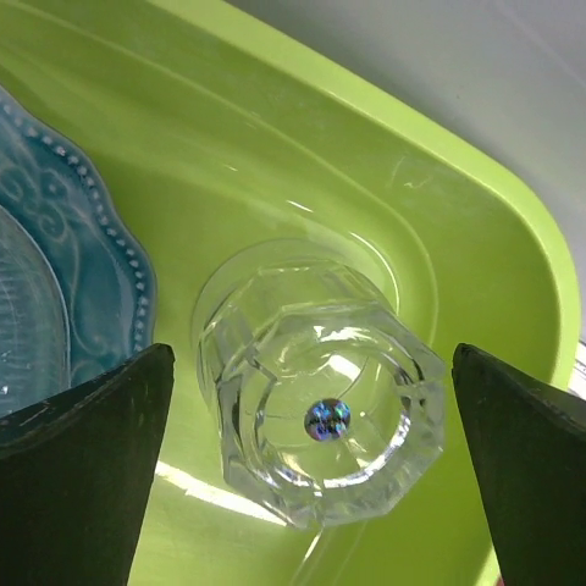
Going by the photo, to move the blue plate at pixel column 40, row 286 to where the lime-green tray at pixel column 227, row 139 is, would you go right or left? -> Right
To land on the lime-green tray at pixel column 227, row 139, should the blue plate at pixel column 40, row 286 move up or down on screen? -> Up
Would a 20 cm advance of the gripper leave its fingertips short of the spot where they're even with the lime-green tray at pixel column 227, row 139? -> No
